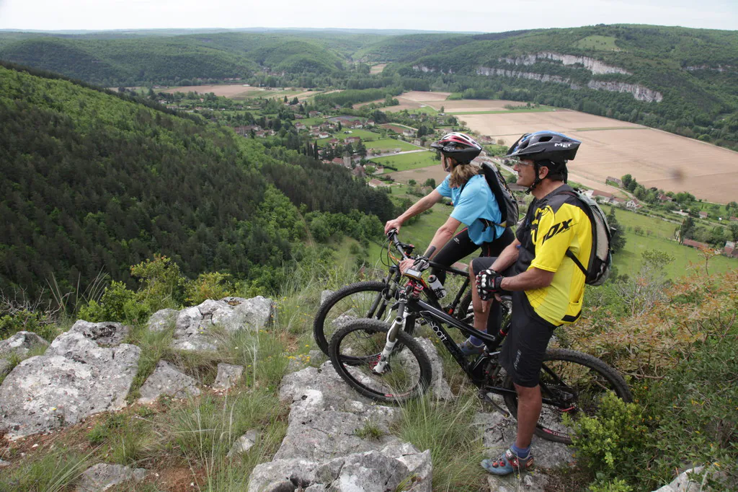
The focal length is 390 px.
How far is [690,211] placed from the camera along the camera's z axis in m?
50.4

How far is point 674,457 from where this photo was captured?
8.43ft

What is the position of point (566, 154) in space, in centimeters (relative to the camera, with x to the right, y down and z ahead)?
(132, -61, 262)

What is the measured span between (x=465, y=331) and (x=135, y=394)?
3.20 m

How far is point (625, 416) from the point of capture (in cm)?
288

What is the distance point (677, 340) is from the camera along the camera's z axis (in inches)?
133

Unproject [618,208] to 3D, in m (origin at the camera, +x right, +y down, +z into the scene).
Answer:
(31.78, -4.83, 50.12)

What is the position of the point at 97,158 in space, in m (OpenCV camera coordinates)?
(-40.01, -12.91, 57.91)

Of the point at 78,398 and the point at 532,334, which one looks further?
the point at 78,398

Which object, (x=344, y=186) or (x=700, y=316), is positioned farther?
(x=344, y=186)

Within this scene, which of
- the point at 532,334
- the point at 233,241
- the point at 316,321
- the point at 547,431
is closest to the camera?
the point at 532,334

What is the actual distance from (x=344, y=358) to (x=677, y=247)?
153 feet

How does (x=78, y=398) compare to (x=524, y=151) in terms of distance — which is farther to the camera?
(x=78, y=398)

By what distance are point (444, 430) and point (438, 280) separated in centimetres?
138

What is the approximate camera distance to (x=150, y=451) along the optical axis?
3.04 m

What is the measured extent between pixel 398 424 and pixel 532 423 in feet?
3.53

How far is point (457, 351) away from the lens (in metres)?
3.56

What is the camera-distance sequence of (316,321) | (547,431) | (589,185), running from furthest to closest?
(589,185) > (316,321) > (547,431)

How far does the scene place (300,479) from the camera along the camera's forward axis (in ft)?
8.36

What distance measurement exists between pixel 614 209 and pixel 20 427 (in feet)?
184

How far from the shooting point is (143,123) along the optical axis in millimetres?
74562

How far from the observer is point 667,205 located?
171 feet

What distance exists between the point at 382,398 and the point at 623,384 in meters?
2.00
